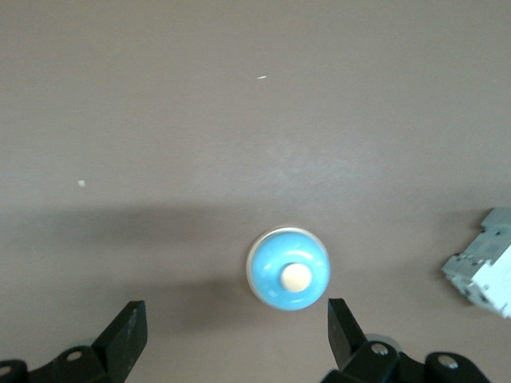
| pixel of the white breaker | x=486, y=272 |
